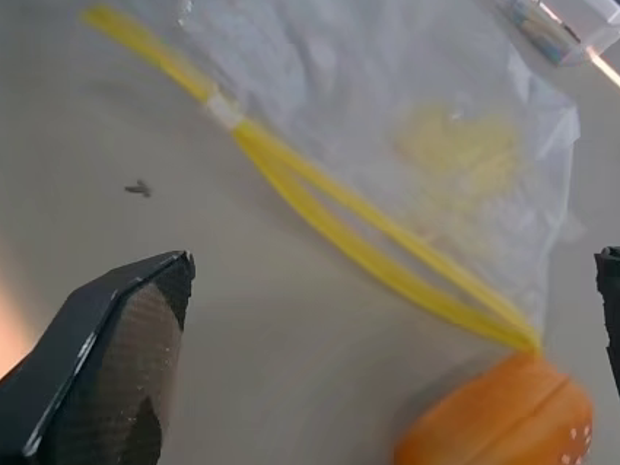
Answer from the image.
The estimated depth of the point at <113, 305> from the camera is 0.074 m.
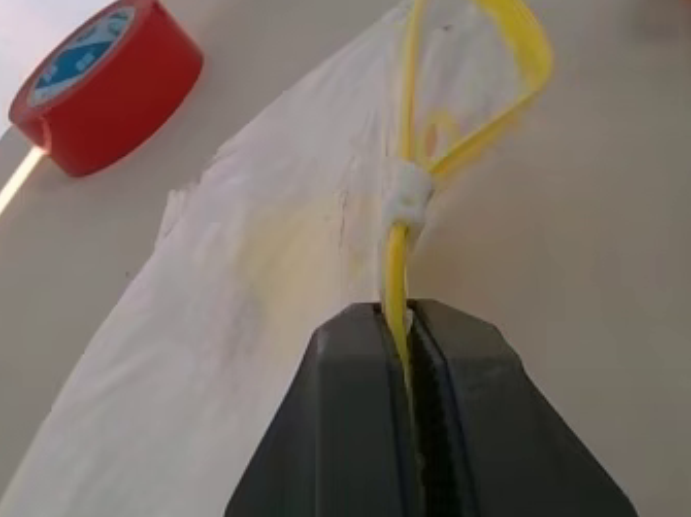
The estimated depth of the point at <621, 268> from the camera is 0.196 m.
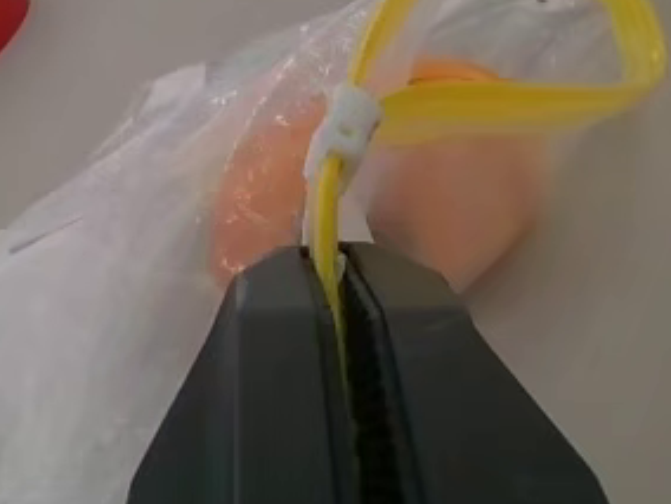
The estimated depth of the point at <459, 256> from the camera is 0.187 m.
